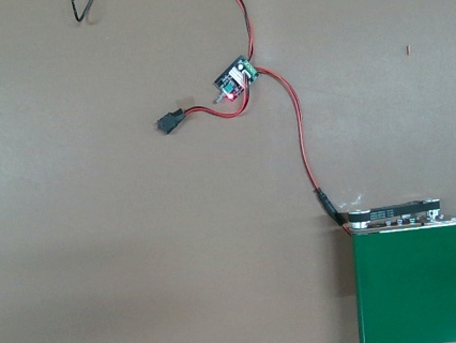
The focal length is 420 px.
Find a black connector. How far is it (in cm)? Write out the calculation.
Position in the image: (171, 120)
Endpoints: (161, 129), (181, 109)
Size in pixels = sqrt((181 - 161)^2 + (129 - 109)^2) = 28 px
True size: about 3.8 cm
Depth = focal length * true size / size in pixels = 420 * 3.8 / 28 = 57.0 cm
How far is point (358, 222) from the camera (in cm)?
50.2
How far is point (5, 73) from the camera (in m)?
0.558
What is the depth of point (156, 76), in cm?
55.1
